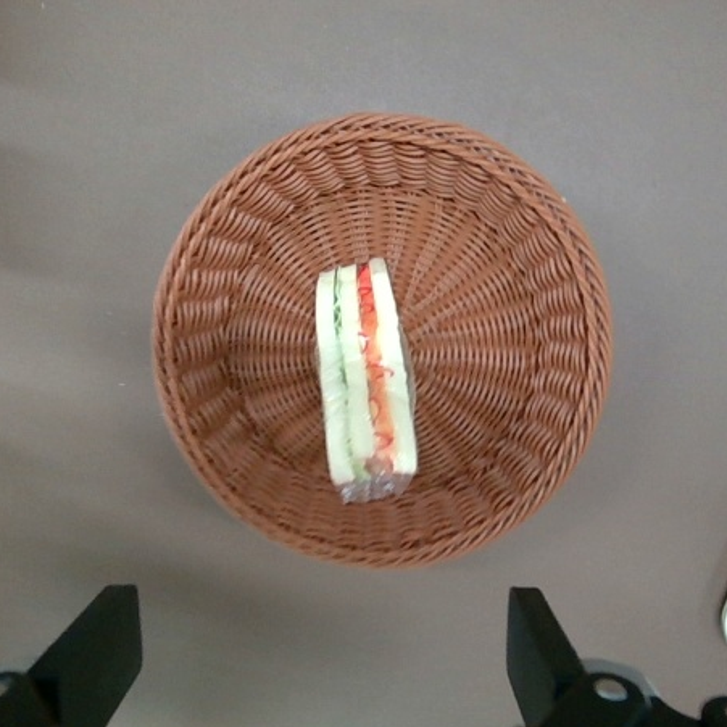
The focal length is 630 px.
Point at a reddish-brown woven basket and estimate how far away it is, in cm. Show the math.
Pixel: (502, 297)
Endpoints: (155, 340), (608, 340)
Size in pixels = 608 - 155 = 453 px
Actual size ~ 28.9 cm
Depth = focal length * actual size / size in pixels = 630 * 28.9 / 453 = 40.2 cm
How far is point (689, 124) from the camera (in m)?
0.41
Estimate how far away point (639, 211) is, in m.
0.43
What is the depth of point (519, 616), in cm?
13.3
